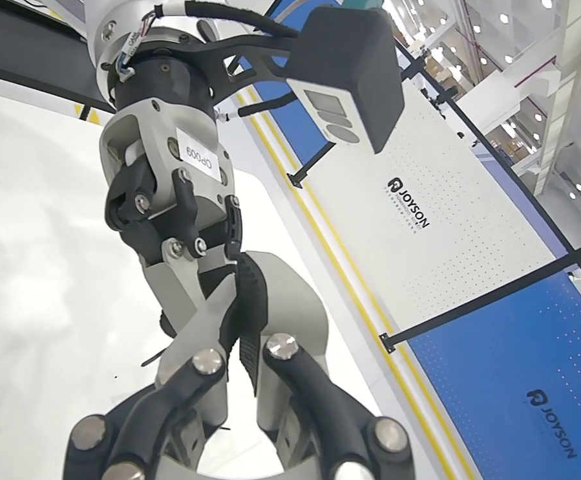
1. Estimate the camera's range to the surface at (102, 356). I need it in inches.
10.8 inches
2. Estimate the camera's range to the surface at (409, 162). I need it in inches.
65.0 inches
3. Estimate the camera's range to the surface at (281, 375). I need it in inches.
3.1 inches
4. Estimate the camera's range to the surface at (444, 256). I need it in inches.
63.9 inches
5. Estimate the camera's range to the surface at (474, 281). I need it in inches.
62.3 inches
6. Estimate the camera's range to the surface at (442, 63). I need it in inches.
205.6 inches
